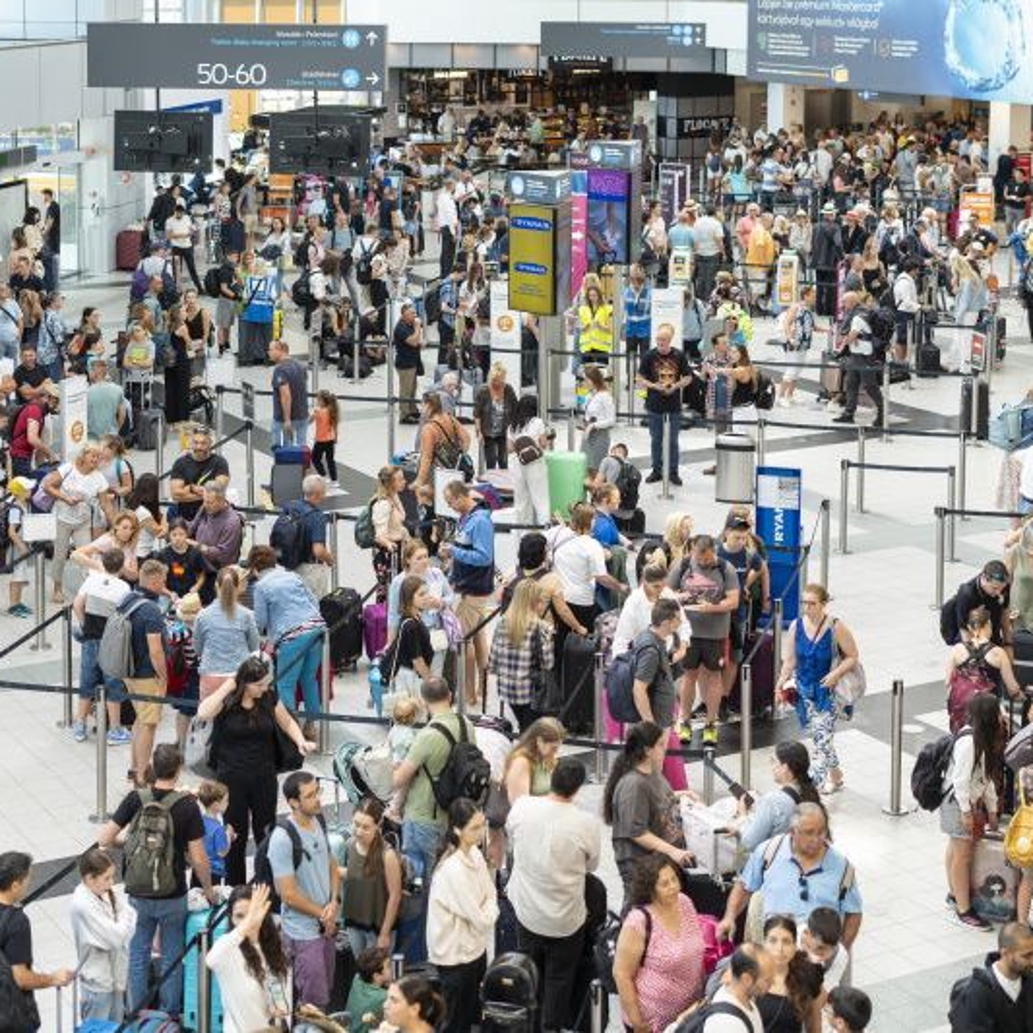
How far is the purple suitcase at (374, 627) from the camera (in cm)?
1599.2
